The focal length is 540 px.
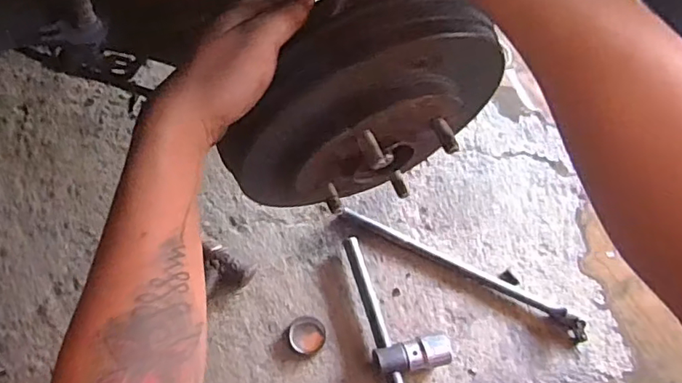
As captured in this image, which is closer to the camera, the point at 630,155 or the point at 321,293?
the point at 630,155

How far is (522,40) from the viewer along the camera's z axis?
0.917 ft

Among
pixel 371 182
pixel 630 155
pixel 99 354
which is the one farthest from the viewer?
pixel 371 182

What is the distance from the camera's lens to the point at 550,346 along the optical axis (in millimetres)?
788

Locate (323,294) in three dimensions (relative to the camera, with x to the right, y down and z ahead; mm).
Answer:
(-27, 145, 752)

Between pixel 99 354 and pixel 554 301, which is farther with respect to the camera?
pixel 554 301

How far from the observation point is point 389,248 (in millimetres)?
800

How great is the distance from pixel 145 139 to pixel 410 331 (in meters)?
0.55

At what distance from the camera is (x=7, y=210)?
0.72 m

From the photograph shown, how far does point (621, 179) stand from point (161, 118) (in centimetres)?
25.5

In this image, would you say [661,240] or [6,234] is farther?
[6,234]

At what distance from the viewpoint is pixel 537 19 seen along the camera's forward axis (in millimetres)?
271

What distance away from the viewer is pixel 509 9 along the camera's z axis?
0.885 feet

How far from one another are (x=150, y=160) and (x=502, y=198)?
66.5cm

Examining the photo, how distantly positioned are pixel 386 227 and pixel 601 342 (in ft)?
1.09

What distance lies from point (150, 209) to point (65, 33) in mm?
199

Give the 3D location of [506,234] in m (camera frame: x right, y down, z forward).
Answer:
(0.240, 0.066, 0.847)

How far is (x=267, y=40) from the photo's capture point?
0.32 m

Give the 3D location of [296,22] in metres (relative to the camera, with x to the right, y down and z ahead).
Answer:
(-0.030, -0.103, 0.337)

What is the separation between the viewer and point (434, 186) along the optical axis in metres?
0.86

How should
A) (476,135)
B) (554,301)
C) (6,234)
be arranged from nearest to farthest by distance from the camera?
(6,234)
(554,301)
(476,135)

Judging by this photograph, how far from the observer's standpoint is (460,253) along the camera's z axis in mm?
818

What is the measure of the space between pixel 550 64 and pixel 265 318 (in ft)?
1.78
